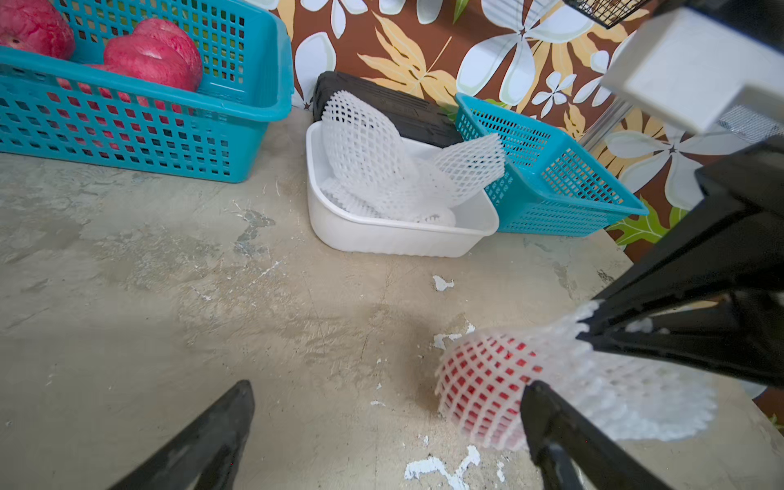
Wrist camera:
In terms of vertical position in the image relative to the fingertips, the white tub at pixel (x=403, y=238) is further up.
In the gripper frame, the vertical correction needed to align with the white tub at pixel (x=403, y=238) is 4.3 cm down.
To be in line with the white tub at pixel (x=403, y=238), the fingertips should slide 1.5 cm right.
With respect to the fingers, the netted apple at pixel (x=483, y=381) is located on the right.
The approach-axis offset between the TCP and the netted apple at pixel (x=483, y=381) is 5.0 cm.
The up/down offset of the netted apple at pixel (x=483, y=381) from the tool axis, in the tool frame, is 5.7 cm down.
